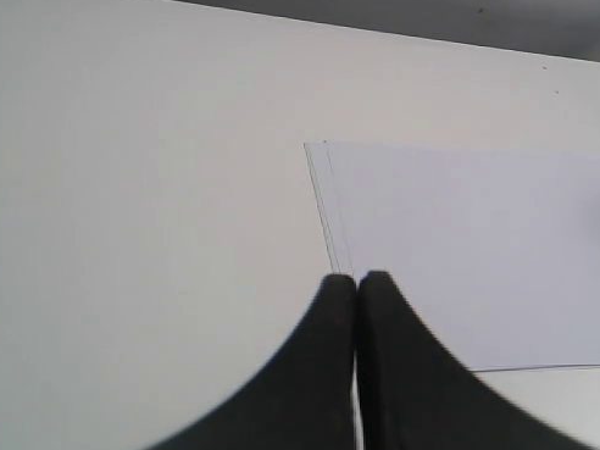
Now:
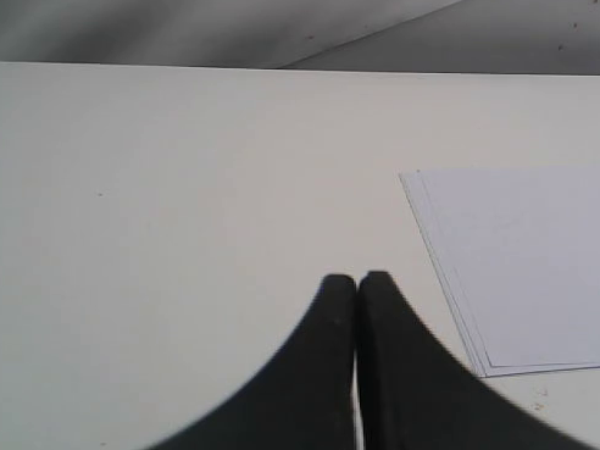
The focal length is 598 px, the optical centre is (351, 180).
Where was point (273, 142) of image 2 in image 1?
[169, 91]
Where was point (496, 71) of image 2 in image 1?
[416, 27]
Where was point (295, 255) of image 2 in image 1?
[182, 231]
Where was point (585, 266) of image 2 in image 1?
[477, 259]
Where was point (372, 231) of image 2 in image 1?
[269, 207]
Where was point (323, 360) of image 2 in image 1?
on the gripper
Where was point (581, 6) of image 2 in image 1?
out of view
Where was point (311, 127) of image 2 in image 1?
[214, 77]
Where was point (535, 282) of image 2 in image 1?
[427, 274]
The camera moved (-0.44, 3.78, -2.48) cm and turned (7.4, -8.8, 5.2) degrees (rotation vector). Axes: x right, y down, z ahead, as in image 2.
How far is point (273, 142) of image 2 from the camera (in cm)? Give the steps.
In image 1: (169, 91)
Lens distortion: small
Corrected for the turn = (169, 91) rotated by (-7.4, 8.8, -5.2) degrees = (263, 183)
Shift in y = 183 - 142 = 41 px
Pixels from centre = 183 - 180 = 3 px
Depth = (focal length × move down - pixels from centre × move ahead) / shift = (598 × 3.78 - 3 × (-2.48)) / 41 = (2260.44 - (-7.44)) / 41 = 2267.88 / 41 = 55.3 cm
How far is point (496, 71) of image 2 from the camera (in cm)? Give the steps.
In image 1: (416, 27)
Lens distortion: small
Corrected for the turn = (416, 27) rotated by (-7.4, 8.8, -5.2) degrees = (498, 95)
Shift in y = 95 - 71 = 24 px
Pixels from centre = 95 - 180 = -85 px
Depth = (focal length × move down - pixels from centre × move ahead) / shift = (598 × 3.78 - (-85) × (-2.48)) / 24 = (2260.44 - 210.8) / 24 = 2049.64 / 24 = 85.4 cm
